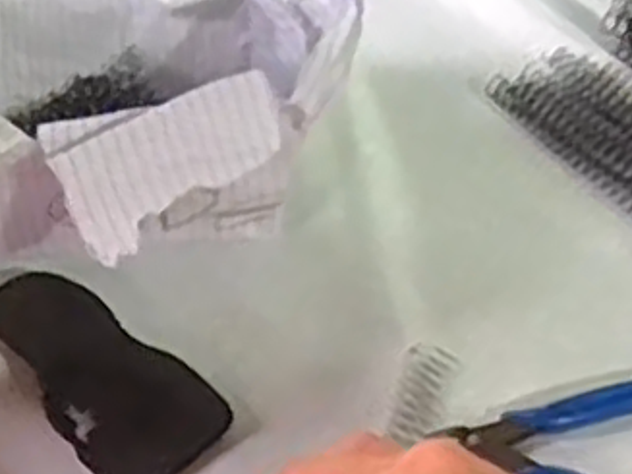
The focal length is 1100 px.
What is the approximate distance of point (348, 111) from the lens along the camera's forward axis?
1.955 ft

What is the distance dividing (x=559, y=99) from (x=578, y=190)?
0.219 feet

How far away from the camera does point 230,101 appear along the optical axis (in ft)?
1.388

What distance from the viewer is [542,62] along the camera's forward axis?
63.2 cm

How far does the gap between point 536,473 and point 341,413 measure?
0.269 ft

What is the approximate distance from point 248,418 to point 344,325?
0.072 meters

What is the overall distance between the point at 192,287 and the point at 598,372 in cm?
18.1

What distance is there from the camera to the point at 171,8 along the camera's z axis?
1.818ft

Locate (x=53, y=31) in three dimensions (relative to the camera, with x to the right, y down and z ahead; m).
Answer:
(-0.135, -0.105, 0.554)

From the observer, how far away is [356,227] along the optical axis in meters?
0.543

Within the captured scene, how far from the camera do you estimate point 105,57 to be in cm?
56.5

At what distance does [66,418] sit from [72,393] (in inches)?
0.47

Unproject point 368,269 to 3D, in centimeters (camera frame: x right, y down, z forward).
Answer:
(2.3, 1.6, 52.6)

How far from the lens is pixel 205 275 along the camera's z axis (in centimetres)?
50.6

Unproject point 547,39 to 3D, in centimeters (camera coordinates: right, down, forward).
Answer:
(12.7, -10.9, 65.1)

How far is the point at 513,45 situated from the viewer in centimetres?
65.4

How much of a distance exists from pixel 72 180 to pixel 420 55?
0.299 metres

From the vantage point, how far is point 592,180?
576mm
